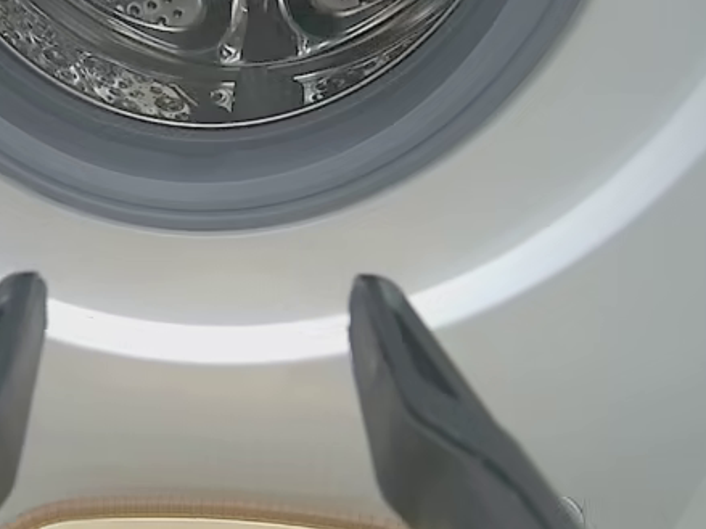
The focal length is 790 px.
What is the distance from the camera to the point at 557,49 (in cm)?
34.2

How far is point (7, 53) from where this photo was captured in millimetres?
401

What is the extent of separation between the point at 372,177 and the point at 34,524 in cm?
26.8

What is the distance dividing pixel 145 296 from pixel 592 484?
0.280m

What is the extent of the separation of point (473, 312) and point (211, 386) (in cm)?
14.6

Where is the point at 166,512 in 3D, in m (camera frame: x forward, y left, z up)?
(0.447, 0.104, -0.140)

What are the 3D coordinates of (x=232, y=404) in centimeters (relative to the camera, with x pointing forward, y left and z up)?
(44.8, 6.7, -7.9)

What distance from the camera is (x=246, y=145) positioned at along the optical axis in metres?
0.396

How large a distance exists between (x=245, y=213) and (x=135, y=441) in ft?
0.568

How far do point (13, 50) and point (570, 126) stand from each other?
0.286 metres

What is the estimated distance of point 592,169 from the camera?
373 millimetres

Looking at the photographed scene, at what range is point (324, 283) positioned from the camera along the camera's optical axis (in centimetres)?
41.8

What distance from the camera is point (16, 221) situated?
0.386 meters

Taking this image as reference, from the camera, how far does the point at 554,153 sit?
371mm

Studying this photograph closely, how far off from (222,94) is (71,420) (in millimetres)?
212

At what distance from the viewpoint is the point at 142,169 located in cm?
38.5

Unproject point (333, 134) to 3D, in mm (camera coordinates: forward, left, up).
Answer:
(379, 9, 62)

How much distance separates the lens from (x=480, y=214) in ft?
1.287
